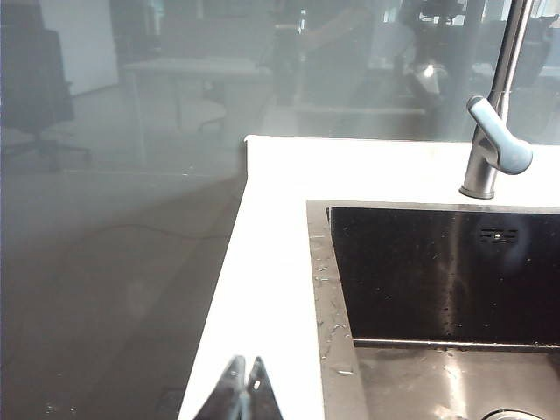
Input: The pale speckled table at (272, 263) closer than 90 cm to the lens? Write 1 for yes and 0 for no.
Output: 1
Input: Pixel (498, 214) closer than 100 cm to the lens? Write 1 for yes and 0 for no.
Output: 1
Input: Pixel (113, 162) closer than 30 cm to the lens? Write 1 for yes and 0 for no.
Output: 0
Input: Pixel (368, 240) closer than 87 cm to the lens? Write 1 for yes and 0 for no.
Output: 1
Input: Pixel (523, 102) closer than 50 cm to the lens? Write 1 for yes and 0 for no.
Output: 0
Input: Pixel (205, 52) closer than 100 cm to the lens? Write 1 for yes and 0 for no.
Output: 1
